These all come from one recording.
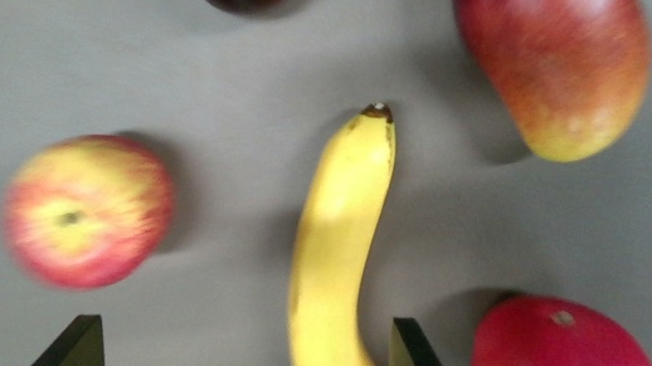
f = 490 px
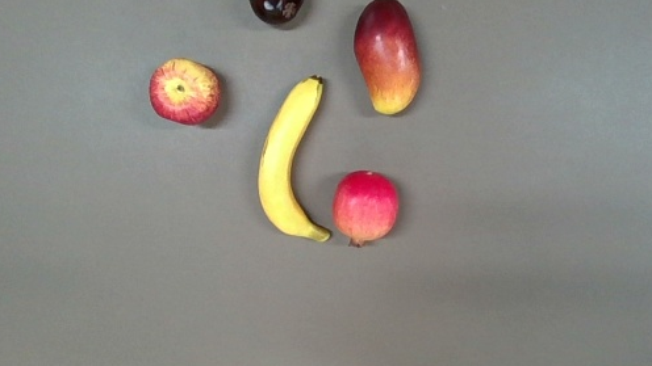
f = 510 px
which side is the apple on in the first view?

Left.

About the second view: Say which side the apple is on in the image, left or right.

Left.

